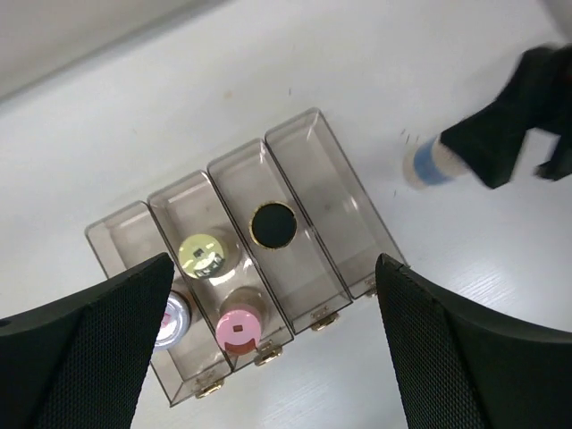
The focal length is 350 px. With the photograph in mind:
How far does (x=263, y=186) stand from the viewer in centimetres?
48.0

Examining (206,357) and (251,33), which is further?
(251,33)

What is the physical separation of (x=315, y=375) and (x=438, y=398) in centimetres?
41.5

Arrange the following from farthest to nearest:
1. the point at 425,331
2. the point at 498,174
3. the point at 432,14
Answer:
1. the point at 432,14
2. the point at 498,174
3. the point at 425,331

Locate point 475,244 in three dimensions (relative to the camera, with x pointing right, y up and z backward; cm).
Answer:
(26.7, -3.8, -49.0)

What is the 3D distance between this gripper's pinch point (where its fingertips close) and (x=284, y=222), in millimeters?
155

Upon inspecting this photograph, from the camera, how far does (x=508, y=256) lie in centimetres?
49.1

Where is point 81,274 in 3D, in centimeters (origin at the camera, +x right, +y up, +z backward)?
(-26.8, -7.5, -45.7)

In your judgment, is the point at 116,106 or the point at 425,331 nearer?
the point at 425,331

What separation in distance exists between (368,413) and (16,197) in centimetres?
54.9

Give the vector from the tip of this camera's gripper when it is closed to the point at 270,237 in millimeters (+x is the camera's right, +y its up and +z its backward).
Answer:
(-7, 0, -153)

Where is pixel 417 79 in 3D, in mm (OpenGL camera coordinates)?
(190, 199, -504)

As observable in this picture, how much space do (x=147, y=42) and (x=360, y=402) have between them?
0.572 metres

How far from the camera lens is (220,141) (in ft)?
1.577

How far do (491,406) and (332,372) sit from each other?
436 millimetres

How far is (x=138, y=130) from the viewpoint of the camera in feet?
1.560

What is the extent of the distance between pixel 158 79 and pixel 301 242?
300 mm

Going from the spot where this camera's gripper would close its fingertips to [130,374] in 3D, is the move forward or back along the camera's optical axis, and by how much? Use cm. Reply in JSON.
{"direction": "back", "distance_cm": 4.1}

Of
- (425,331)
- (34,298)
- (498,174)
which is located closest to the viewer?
(425,331)

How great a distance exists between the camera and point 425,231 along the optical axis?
19.20 inches

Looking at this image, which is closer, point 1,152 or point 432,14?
point 1,152

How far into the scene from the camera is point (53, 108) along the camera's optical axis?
47.1 centimetres

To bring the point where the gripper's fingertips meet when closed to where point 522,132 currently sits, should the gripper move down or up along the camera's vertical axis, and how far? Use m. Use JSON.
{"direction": "up", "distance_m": 0.075}

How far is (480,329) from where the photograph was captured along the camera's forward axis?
70mm

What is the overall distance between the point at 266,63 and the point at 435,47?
249 mm

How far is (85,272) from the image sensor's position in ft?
1.499

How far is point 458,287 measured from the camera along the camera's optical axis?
0.484 m
